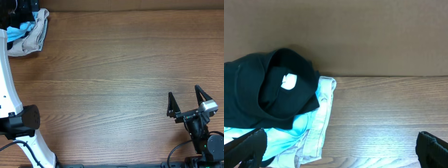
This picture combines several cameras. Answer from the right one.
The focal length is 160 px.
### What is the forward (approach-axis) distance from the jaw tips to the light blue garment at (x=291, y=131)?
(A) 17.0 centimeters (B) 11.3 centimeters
A

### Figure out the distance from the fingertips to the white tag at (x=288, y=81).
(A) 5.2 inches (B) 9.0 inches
B

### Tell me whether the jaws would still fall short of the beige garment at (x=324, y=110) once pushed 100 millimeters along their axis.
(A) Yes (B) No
A

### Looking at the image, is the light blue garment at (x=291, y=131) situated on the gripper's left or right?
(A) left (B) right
A

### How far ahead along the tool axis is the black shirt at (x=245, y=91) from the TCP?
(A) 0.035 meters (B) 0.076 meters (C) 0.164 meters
C

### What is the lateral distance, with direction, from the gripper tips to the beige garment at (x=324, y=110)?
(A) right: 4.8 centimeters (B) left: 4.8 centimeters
B

